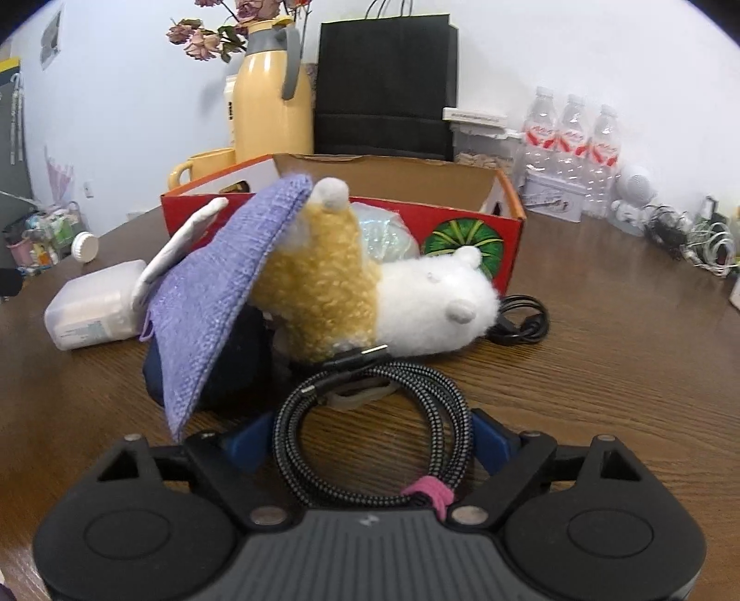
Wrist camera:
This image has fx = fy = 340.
- I'd like the distance from the camera to the surface at 510,247. Reply in plain English.
- 8.8 inches from the camera.
- Calculate the distance from the surface at 600,402 to the surface at 466,311. Reply in plain English.
- Straight line: 4.4 inches.
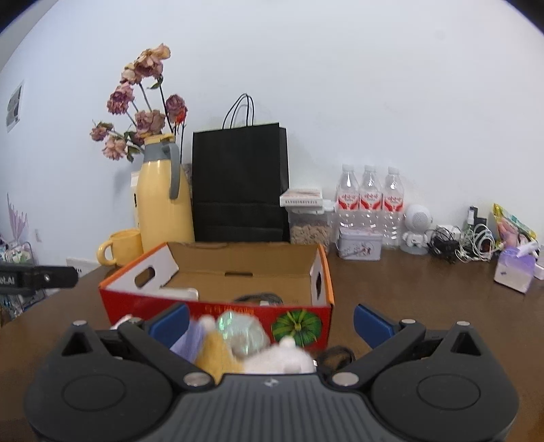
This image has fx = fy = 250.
- I'd like the distance from the camera to the surface at 307,249. Reply in plain English.
- 19.1 inches from the camera.
- Calculate the distance from the surface at 200,153 to the surface at 283,45. Reply in plain English.
- Straight line: 16.6 inches.
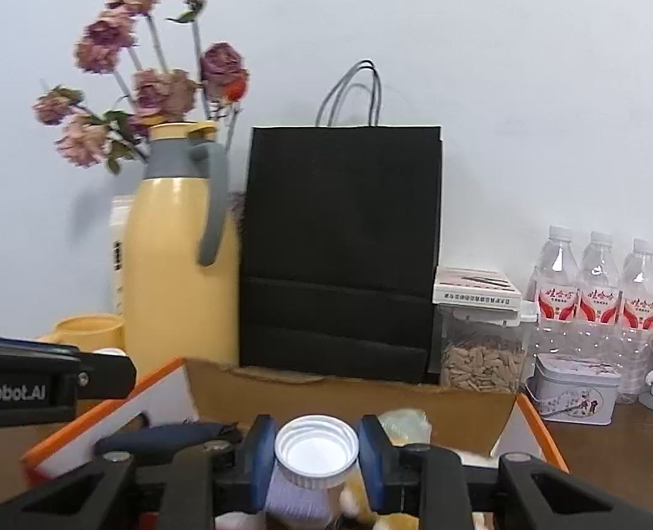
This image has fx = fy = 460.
- I'd like the distance from the camera to the surface at 272,193. Reply in plain English.
- 23.3 inches from the camera.
- Calculate the distance from the surface at 272,193 to the surface at 17,414. Reply in plain English.
- Straight line: 20.8 inches.
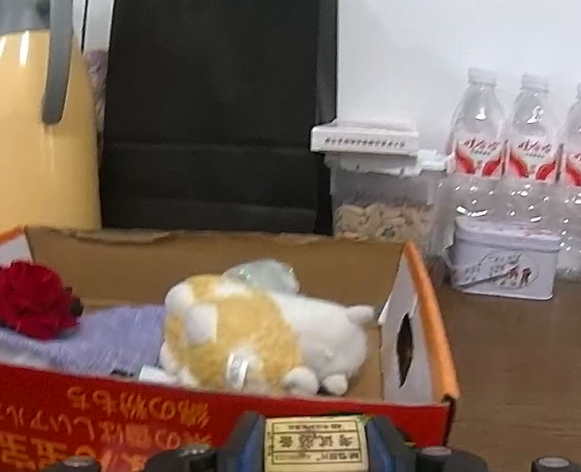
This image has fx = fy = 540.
- I'd like the distance from the camera to the surface at 574,342. Reply in plain English.
- 15.5 inches from the camera.
- Calculate the distance from the surface at 137,141 to the surface at 446,212. Reply in plain English.
- Straight line: 13.8 inches.
